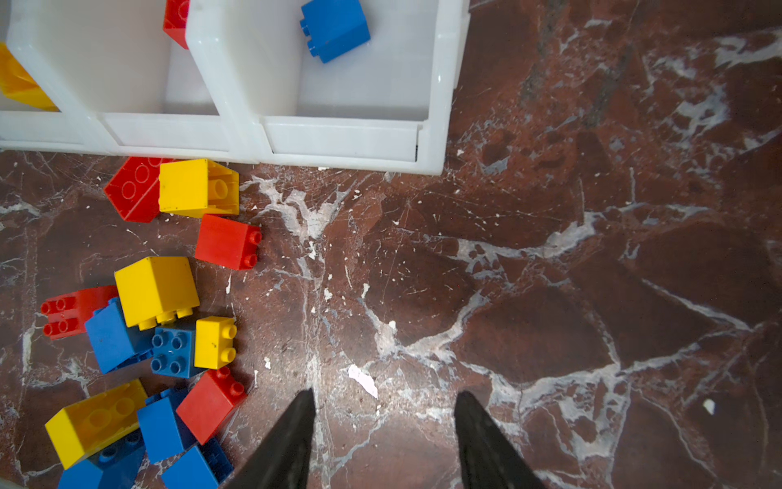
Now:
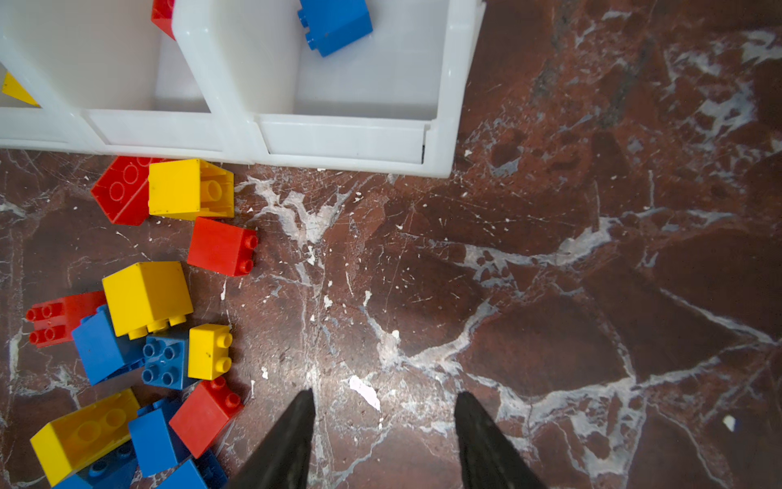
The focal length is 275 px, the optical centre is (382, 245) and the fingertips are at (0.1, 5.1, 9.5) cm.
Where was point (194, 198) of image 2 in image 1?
[202, 195]
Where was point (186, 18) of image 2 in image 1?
[198, 28]
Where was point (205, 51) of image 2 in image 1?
[216, 58]
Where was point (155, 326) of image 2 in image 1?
[164, 317]
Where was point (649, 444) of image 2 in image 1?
[634, 428]
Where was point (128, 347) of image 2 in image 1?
[138, 338]
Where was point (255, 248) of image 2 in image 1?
[259, 244]
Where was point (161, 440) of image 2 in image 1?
[168, 427]
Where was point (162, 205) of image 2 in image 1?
[172, 203]
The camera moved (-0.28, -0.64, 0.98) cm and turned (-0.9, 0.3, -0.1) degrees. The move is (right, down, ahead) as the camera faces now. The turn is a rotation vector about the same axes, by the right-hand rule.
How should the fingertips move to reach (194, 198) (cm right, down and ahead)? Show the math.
Same point in image 1: (202, 195)
Lens distortion: small
Corrected for the turn = (202, 195) rotated by (0.9, -0.3, 0.1) degrees = (199, 190)
Parallax in y = 190 - 198 = -8 px, too small to triangulate
Depth by eye ≈ 17.5 cm
Right of the camera ≈ -12.0 cm
Down from the camera ≈ -2.8 cm
From the fingertips = (right, down, depth) - fingertips = (-12.0, -2.8, 17.5) - (0.1, 5.1, 9.5) = (-12.1, -7.9, 8.0) cm
Between the fingers? no
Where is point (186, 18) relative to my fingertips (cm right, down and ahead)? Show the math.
Same point in image 1: (198, 28)
Lens distortion: small
Corrected for the turn = (198, 28) rotated by (0.9, -0.3, 0.1) degrees = (194, 20)
Parallax in x = 194 - 186 = 8 px, too small to triangulate
Depth by eye ≈ 12.2 cm
Right of the camera ≈ -8.7 cm
Down from the camera ≈ -9.4 cm
From the fingertips = (right, down, depth) - fingertips = (-8.7, -9.4, 12.2) - (0.1, 5.1, 9.5) = (-8.8, -14.5, 2.7) cm
Between the fingers? no
